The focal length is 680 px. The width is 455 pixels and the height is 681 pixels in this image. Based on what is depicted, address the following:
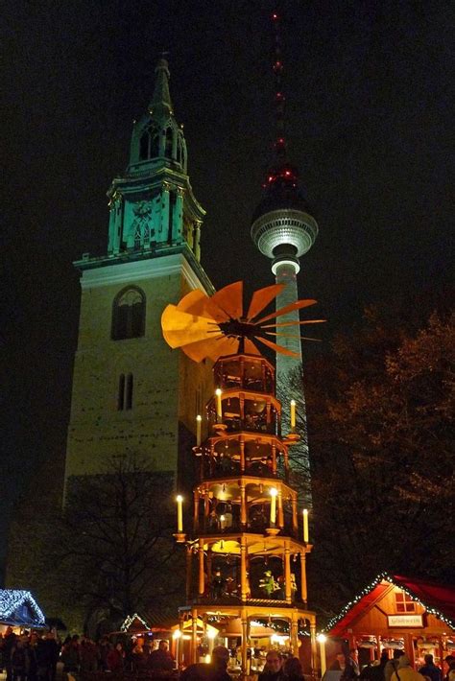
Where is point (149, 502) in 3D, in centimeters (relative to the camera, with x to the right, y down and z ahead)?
(-421, 870, 3647)

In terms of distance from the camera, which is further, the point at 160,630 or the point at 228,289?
the point at 160,630

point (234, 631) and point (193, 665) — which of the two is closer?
point (193, 665)

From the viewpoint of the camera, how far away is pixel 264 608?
1182cm

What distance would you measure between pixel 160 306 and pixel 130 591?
19.9 metres

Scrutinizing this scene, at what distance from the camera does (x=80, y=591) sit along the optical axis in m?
32.1

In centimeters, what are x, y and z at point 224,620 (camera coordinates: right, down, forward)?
(-7, 552, 1338)

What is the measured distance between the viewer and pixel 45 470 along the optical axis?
1912 inches

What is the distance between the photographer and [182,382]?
43.5 m

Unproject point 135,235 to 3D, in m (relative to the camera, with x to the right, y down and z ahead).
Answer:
(-6.85, -7.86, 50.69)

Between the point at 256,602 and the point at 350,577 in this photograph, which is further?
the point at 350,577

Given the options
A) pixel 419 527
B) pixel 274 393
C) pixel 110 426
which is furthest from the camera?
pixel 110 426

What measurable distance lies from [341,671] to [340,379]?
14516 millimetres

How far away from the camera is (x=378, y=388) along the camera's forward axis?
2022 cm

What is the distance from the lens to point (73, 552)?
1268 inches

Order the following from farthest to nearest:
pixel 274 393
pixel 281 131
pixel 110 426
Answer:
pixel 281 131
pixel 110 426
pixel 274 393

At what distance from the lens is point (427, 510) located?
68.3ft

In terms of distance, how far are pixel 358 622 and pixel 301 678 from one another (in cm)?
836

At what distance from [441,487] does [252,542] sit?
6.60 meters

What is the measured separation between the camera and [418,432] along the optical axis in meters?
19.6

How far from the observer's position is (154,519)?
34719 mm

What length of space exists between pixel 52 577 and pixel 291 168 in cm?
4576

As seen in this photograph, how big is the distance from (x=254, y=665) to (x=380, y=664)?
3.10 meters
